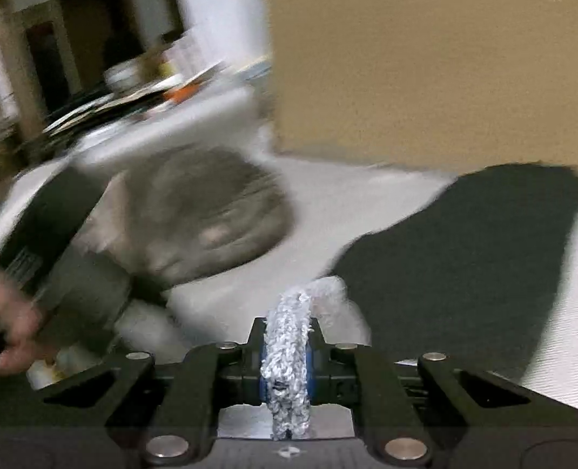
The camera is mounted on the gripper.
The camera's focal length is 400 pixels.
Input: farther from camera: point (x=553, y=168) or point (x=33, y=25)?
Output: Point (x=33, y=25).
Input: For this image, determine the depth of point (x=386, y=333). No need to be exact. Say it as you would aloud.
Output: Three hundred seventy-two millimetres.
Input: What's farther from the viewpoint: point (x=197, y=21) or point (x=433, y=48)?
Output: Point (x=197, y=21).
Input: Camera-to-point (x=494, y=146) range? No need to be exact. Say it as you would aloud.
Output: Five hundred ninety-five millimetres.
